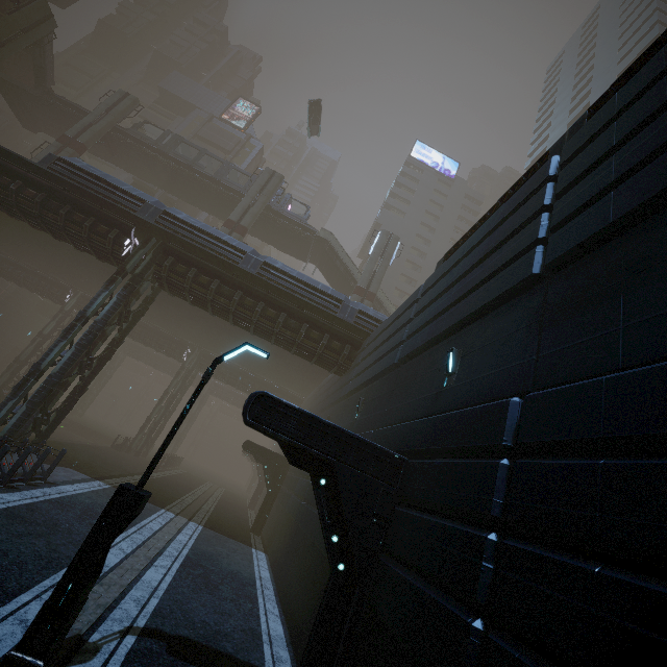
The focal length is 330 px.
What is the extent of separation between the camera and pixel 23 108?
117 feet

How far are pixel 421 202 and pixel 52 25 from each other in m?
51.2

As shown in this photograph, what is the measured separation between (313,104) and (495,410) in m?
44.1

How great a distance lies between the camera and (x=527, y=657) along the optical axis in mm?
3125

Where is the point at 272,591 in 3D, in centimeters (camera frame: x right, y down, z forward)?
(-227, 959, 1240)

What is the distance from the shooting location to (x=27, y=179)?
56.9ft

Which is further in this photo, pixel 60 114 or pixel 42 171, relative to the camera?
pixel 60 114

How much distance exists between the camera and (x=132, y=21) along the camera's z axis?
226 ft

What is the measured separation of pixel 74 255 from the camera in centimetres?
2652

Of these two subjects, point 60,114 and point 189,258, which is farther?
point 60,114

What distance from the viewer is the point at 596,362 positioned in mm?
4137

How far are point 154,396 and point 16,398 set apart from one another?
59.9 metres

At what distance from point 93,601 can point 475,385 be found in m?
8.95

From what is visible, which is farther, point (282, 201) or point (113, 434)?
point (113, 434)

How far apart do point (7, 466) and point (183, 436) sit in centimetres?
4079

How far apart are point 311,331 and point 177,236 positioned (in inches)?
338

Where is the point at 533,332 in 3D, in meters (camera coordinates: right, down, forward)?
(3.33, -0.01, 5.56)

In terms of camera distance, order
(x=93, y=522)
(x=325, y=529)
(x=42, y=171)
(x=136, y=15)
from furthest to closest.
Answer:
1. (x=136, y=15)
2. (x=42, y=171)
3. (x=93, y=522)
4. (x=325, y=529)

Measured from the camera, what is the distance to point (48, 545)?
27.4 ft

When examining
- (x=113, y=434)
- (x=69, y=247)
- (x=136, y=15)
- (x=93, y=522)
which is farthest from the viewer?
(x=136, y=15)

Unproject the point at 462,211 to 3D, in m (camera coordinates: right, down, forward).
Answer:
(23.92, -22.75, 61.97)

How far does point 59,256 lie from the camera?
2820cm

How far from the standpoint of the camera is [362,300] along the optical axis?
32.2 m
